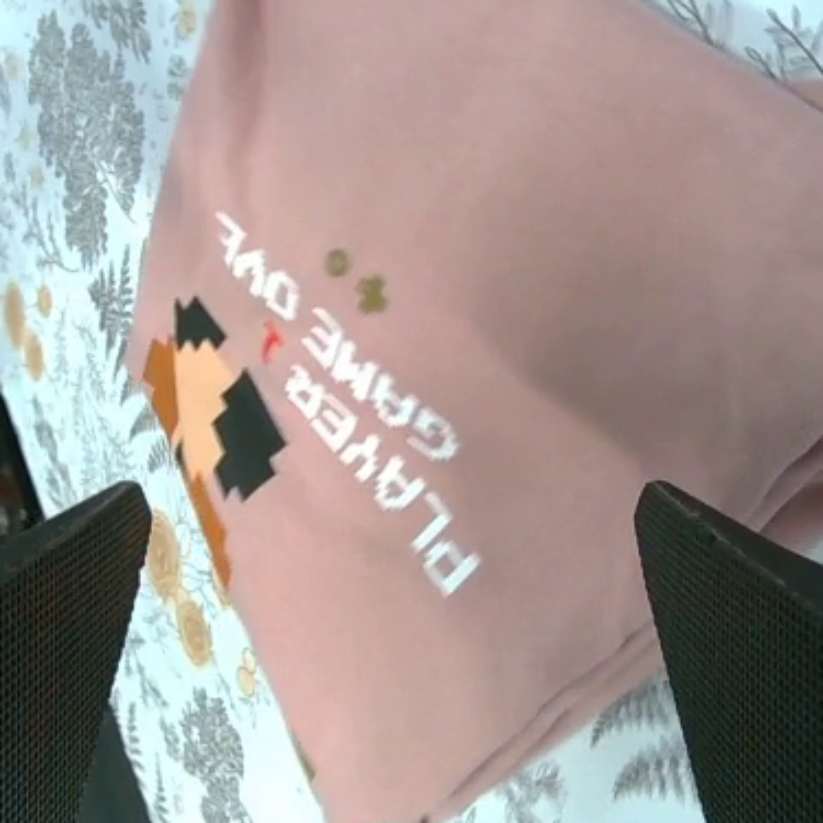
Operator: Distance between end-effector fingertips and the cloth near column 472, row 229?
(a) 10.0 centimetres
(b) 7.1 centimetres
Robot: b
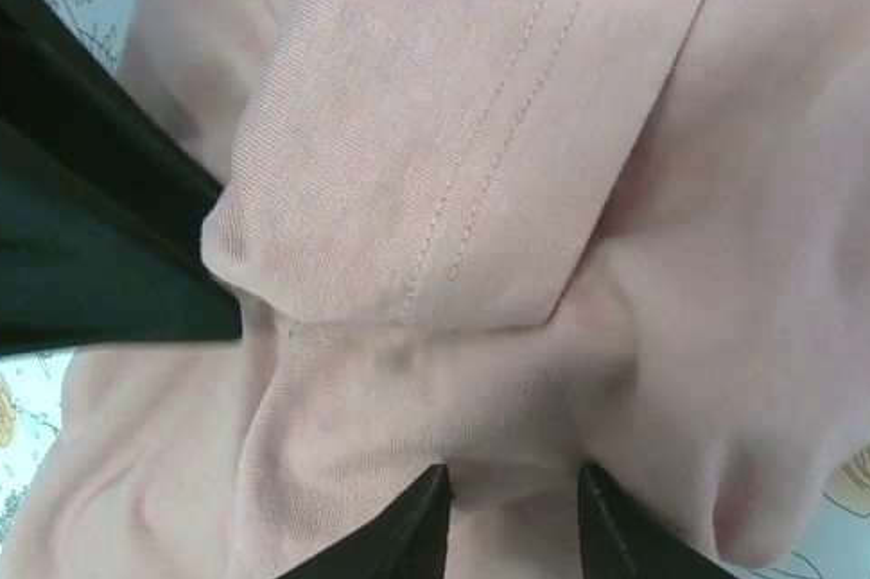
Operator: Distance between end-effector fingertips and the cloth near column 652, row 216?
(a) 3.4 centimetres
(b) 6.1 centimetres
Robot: b
